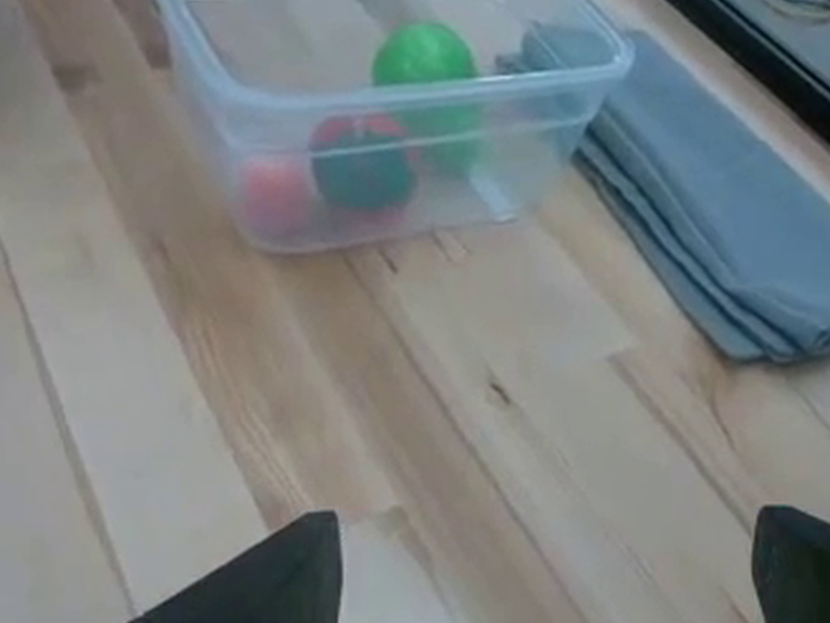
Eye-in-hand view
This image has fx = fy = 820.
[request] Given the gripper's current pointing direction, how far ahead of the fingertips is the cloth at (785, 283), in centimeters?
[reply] Looks like 27.8 cm.
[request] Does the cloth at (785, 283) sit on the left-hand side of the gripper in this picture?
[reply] nope
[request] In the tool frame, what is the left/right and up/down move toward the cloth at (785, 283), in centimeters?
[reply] Move the gripper 13.4 cm right and 2.7 cm down.
